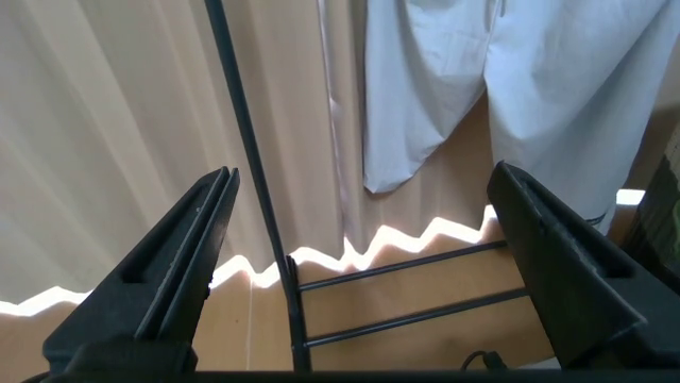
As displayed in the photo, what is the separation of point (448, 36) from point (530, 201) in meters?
0.526

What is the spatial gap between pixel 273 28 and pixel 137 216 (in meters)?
0.594

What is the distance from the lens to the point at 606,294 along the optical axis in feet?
0.317

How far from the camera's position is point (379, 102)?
0.742m

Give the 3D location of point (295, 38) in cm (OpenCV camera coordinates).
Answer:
(-7.8, -28.8, 66.6)

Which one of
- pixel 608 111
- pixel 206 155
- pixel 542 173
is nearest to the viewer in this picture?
pixel 608 111

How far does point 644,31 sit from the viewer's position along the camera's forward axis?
0.442 m

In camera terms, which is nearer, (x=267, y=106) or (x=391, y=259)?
(x=267, y=106)

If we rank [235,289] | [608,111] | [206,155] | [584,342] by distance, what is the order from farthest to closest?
[235,289]
[206,155]
[608,111]
[584,342]

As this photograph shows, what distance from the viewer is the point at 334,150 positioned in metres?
0.811

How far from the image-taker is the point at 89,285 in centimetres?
99.9

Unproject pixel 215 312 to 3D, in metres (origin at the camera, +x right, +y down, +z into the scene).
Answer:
(-0.337, 0.337, 0.964)

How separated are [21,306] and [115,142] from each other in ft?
2.249

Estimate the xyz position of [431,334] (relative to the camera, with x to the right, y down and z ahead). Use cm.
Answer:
(23.0, 35.0, 84.5)

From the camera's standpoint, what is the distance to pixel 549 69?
0.508m

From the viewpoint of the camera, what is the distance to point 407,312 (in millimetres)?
898

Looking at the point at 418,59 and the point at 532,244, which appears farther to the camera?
the point at 418,59

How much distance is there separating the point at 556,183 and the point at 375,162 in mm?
369

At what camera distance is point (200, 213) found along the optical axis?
13.1cm

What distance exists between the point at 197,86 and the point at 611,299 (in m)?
0.730

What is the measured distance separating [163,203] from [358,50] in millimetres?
579

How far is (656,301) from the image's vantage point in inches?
3.67
